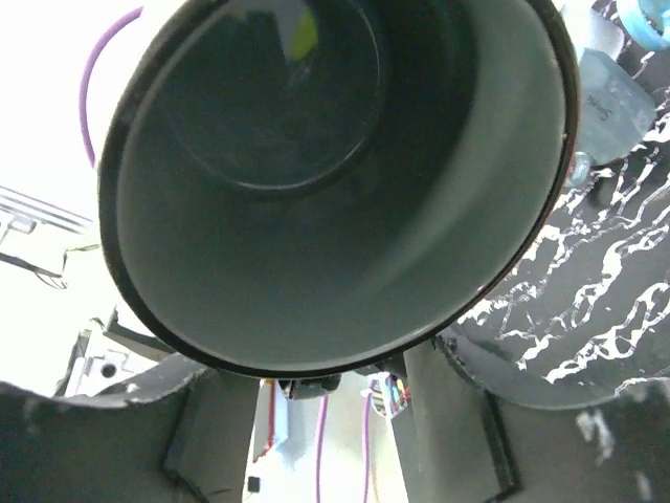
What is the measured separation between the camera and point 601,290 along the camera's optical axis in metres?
0.374

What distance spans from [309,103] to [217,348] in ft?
0.257

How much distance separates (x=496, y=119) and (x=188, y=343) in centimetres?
8.8

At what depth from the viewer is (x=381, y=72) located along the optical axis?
0.406 feet

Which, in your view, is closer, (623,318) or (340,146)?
(340,146)

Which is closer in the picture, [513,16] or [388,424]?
[513,16]

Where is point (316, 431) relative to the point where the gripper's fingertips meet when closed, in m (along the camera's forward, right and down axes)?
(0.501, -0.034, 0.259)

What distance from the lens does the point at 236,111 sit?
12.1cm

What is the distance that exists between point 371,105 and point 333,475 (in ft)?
1.945

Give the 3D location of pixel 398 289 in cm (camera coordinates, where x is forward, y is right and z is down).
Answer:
(11.4, 1.6, 0.9)

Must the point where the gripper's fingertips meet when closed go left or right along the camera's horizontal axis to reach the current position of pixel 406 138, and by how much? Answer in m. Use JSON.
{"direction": "right", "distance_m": 0.022}

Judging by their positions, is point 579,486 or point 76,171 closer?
point 579,486

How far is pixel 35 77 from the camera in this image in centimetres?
54.8

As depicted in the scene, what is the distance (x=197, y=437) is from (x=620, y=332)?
1.270 feet

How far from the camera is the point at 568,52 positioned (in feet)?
0.229

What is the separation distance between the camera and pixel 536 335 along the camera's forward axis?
41.2cm

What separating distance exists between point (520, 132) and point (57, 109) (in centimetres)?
68.1

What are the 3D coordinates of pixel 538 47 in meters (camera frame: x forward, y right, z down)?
(0.073, 0.036, -0.037)

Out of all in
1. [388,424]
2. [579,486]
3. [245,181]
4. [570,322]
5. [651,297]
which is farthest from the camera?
[388,424]

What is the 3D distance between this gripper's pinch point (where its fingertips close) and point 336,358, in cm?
4.4

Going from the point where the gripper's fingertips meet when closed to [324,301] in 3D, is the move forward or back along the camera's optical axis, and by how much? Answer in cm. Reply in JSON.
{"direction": "back", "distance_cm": 3.4}

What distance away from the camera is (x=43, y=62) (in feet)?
1.763

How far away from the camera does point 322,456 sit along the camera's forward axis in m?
0.634

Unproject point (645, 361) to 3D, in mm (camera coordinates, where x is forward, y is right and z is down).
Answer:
(323, 244, 84)

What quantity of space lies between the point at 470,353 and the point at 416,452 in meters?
0.028

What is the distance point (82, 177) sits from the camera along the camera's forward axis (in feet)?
2.134

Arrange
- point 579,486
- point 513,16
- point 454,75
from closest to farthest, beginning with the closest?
point 579,486 → point 513,16 → point 454,75
